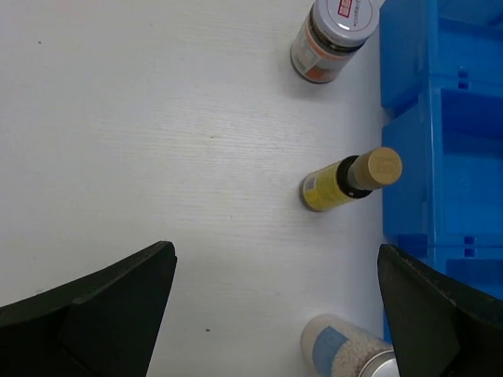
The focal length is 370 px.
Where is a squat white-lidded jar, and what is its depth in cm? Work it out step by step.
Location: (343, 20)
Edge pixels: (307, 17), (362, 45)
Apparent span = sqrt((362 - 307)^2 + (45 - 17)^2) = 62 px
Actual span: about 5.7 cm
Distance from the camera = focal length * actual span / apparent span = 370 * 5.7 / 62 = 34.0 cm
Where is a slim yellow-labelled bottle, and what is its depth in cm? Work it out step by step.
Location: (353, 178)
Edge pixels: (344, 159), (358, 198)
Apparent span = sqrt((358 - 344)^2 + (198 - 159)^2) = 41 px
Actual span: about 3.4 cm
Distance from the camera = focal length * actual span / apparent span = 370 * 3.4 / 41 = 30.7 cm
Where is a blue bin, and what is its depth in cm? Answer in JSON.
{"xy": [494, 33], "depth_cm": 48.1}
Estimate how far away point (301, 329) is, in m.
0.390
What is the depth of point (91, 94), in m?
0.358
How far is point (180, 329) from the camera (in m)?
0.361
